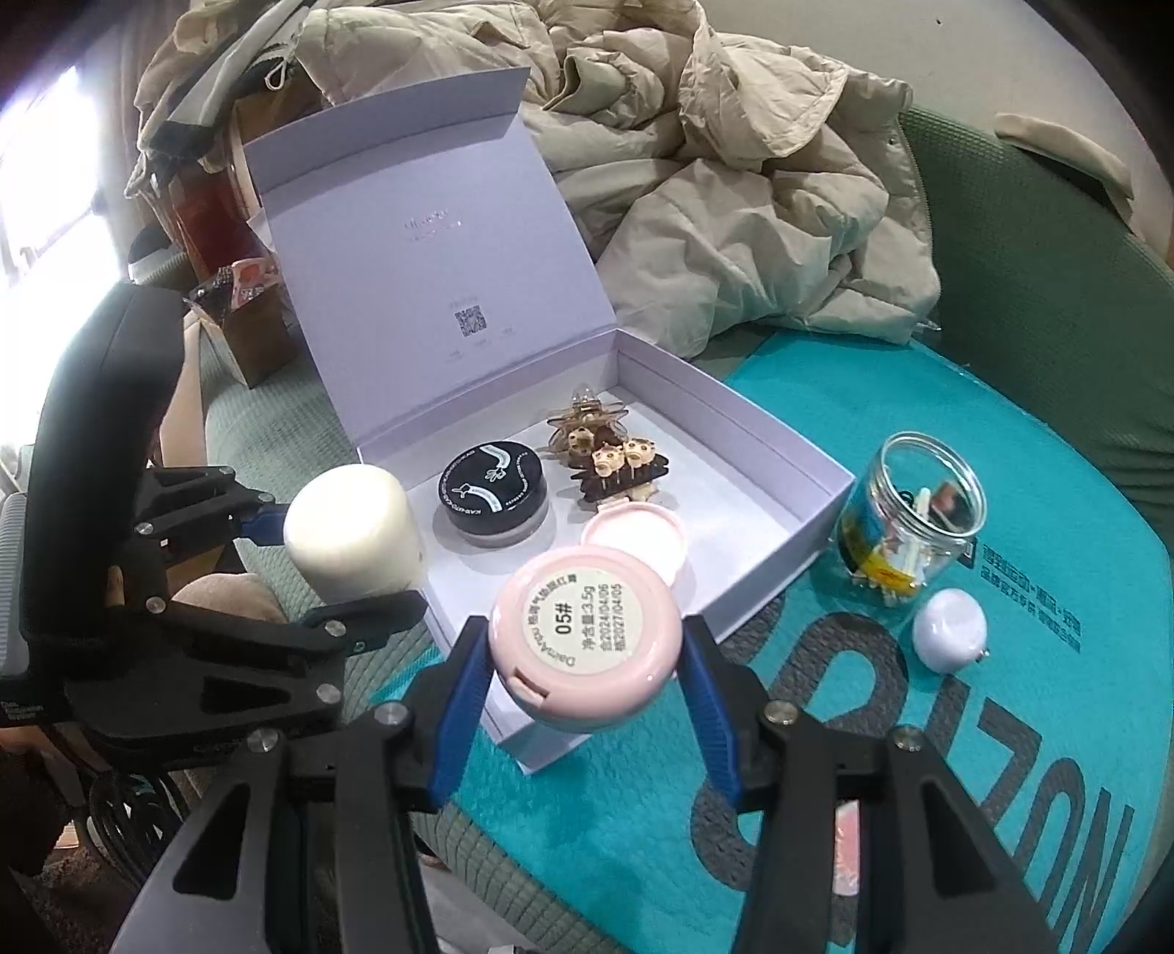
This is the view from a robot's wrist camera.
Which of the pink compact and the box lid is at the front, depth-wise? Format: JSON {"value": "pink compact"}
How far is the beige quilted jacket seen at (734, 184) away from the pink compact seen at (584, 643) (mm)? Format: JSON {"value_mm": 415}
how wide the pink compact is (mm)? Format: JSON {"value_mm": 46}
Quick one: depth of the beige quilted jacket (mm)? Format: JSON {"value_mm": 317}
